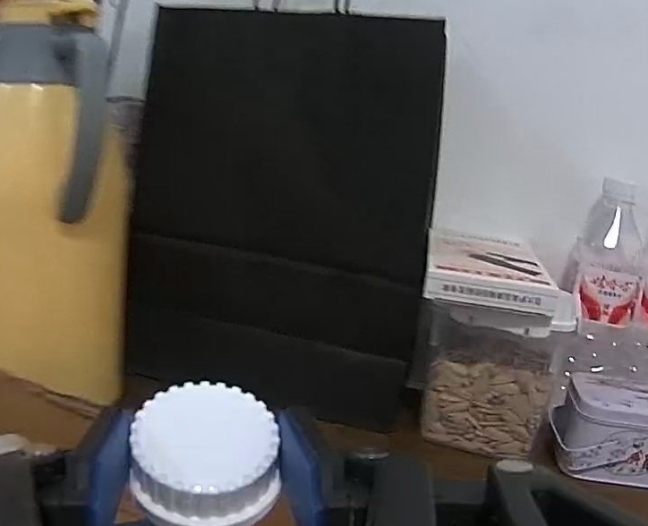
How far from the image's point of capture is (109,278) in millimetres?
474

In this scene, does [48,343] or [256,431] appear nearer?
[256,431]

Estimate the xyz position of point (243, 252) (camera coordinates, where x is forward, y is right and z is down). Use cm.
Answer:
(54.4, -6.6, -0.8)

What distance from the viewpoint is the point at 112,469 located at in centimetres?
11.0

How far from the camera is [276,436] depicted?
13.7cm

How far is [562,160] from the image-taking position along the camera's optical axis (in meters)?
0.578

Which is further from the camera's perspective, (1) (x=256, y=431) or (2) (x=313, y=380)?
(2) (x=313, y=380)

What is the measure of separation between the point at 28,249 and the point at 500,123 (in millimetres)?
415

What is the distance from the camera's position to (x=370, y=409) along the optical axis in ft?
1.740

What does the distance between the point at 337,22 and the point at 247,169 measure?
140 millimetres

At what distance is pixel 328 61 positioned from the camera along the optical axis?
50.1 cm

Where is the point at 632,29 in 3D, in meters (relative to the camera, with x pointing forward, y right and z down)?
(0.538, 0.290, -0.209)

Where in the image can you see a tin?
(618, 439)

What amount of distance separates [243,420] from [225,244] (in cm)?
41.5

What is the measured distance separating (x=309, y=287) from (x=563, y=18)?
336 mm

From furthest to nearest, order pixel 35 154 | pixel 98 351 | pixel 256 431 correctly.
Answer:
pixel 98 351, pixel 35 154, pixel 256 431

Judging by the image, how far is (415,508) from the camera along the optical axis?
0.269ft

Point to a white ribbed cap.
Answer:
(204, 452)

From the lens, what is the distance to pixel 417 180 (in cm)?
49.0
